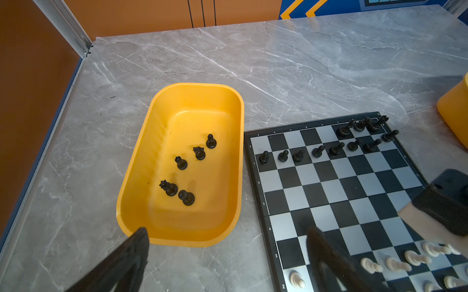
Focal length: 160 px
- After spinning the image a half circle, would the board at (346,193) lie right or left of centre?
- left
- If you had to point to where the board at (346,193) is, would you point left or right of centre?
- right
